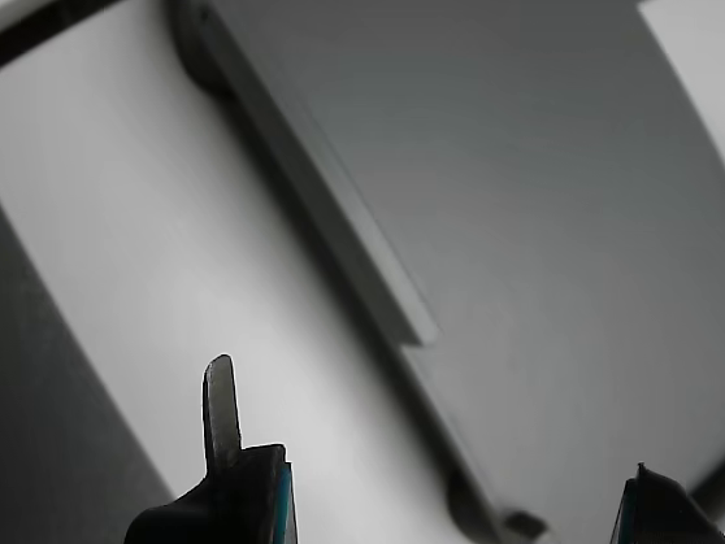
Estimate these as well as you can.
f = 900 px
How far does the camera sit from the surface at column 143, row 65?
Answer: 278 mm
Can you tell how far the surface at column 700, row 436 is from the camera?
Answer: 284 mm
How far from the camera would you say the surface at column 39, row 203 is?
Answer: 269 mm
